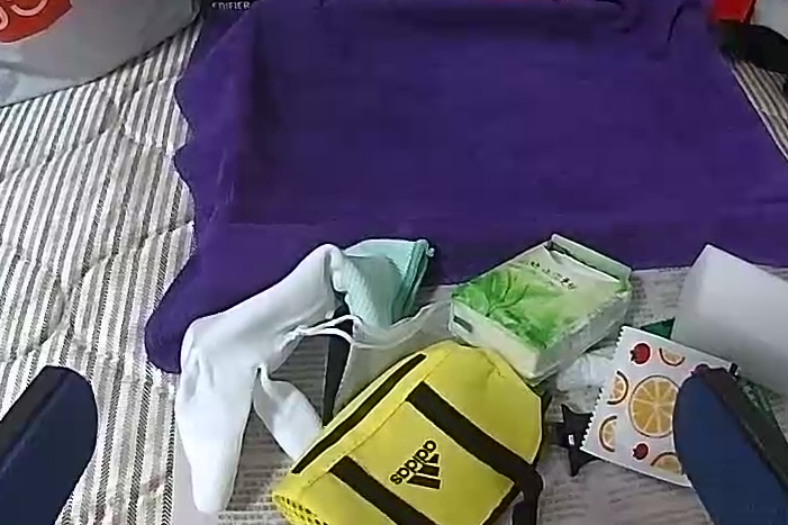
Claim one: the fruit-print packet at 635,401 sits left of the white sponge block at 757,316. Claim two: the fruit-print packet at 635,401 sits right of the white sponge block at 757,316. Which claim is true, the first claim or the second claim?
the first claim

Turn this photo 90° to the right: does the white sock at 228,383 end up above or below the green tissue pack?
above

If a horizontal line sweeps down the photo from its top edge, which would it touch first, the green tissue pack or the white sock at 228,383?
the green tissue pack

Relative to the green tissue pack, is steering to the right a move away from or toward it?
toward

